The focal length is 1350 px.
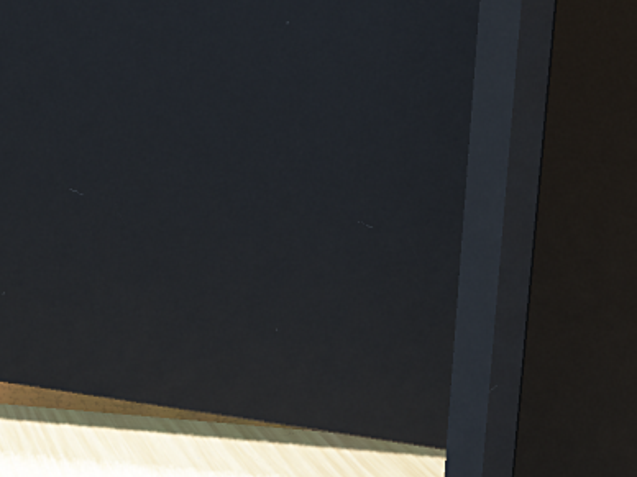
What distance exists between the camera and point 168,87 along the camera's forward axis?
0.423 metres

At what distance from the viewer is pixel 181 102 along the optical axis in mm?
423

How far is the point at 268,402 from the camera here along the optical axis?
0.438 meters

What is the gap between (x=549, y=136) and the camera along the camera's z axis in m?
0.221

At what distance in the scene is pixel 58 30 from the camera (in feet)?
1.410

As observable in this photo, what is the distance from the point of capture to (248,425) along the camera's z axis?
0.789 meters

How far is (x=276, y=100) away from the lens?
0.414 m
